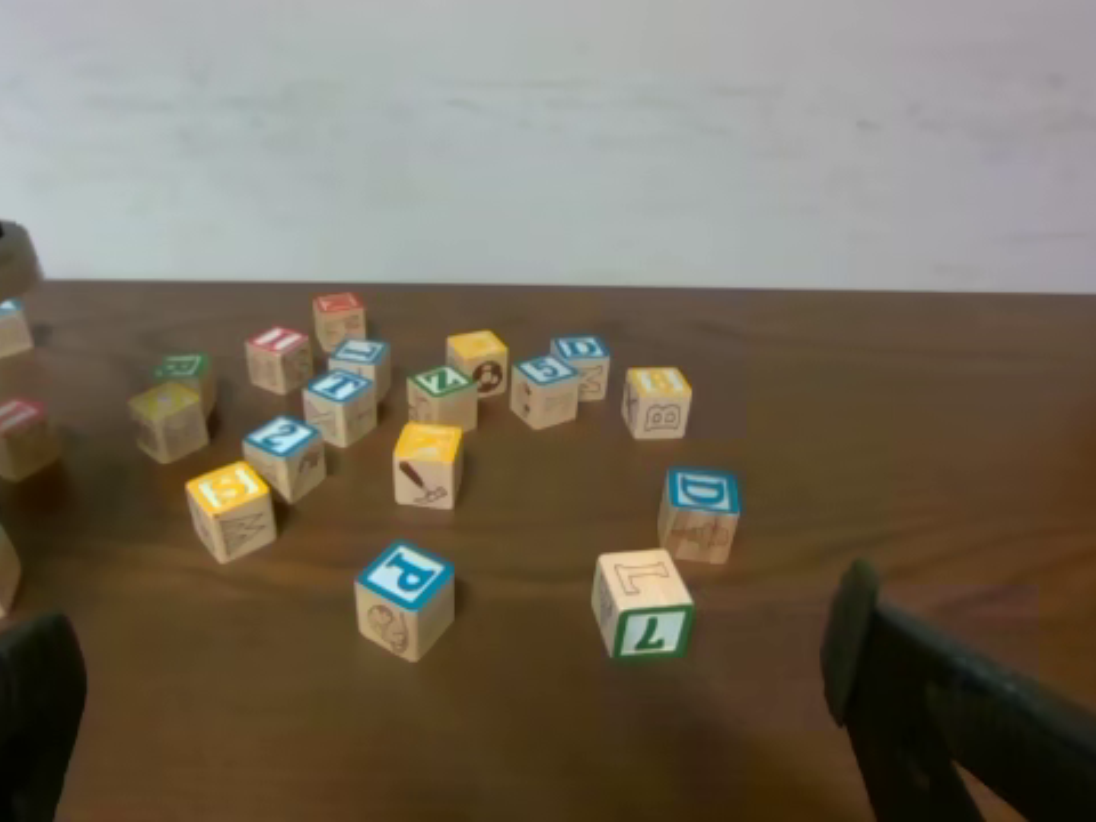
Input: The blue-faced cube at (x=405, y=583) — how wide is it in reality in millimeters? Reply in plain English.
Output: Something like 42mm.
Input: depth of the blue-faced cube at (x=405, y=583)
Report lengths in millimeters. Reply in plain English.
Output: The depth is 288mm.
